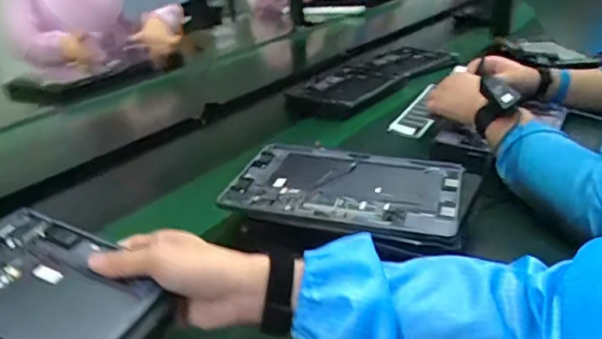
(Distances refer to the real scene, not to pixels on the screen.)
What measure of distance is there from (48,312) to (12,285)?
4.2 centimetres

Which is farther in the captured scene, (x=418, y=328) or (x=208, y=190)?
(x=208, y=190)

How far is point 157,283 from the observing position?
1.349 ft

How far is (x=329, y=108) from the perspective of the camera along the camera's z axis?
3.301 feet

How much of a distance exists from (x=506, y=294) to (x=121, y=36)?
58.79 inches

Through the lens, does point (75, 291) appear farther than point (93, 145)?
No

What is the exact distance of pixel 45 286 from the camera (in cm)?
40.9

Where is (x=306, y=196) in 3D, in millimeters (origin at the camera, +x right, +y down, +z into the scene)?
(6, 30, 580)

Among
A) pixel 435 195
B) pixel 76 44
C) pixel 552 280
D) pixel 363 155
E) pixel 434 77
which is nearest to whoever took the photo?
pixel 552 280

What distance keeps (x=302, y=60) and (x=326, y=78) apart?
0.67 metres

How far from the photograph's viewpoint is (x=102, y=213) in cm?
93.4

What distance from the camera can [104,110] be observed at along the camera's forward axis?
4.896ft

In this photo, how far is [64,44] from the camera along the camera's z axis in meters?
1.47

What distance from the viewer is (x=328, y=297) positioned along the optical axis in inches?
15.65

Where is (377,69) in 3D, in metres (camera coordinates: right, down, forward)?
(0.163, -0.213, 1.121)

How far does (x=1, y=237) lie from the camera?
44.4 cm

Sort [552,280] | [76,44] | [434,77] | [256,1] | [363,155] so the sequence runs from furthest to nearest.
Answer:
[256,1]
[76,44]
[434,77]
[363,155]
[552,280]

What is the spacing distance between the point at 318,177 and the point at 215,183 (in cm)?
23.4

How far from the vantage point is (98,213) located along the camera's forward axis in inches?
36.73

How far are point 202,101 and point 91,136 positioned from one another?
339 mm

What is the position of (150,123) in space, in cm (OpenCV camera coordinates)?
(-44.7, -13.6, 155.9)

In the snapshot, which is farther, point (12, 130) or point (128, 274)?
point (12, 130)

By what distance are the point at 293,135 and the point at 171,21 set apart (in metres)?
0.65
